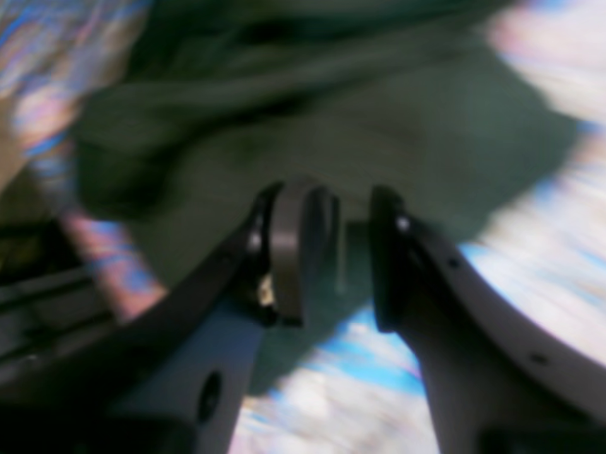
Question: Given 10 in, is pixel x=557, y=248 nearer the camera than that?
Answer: Yes

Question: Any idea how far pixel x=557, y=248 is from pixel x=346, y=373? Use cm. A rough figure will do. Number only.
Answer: 13

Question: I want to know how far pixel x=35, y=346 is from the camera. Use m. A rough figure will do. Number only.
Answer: 0.24

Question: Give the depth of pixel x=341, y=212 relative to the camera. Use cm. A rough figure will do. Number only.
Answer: 17

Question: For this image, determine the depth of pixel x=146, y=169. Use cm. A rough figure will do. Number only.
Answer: 19

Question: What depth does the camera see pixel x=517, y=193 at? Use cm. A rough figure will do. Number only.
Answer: 16

